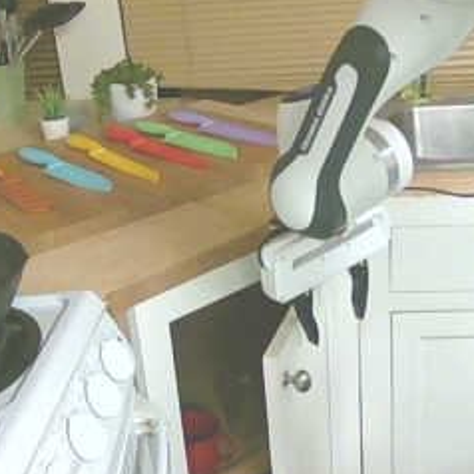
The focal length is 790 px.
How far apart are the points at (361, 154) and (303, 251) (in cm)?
19.1
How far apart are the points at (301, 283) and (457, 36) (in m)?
0.408
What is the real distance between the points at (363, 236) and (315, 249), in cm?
7.9
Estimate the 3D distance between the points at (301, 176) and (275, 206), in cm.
5.8
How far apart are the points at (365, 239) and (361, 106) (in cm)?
34.2
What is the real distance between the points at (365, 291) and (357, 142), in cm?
36.7
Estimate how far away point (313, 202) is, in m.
0.832
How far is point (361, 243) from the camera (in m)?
1.063
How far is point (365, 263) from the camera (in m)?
1.089
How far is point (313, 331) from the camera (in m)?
1.071
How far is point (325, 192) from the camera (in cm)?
82.3
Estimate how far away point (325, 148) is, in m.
0.800
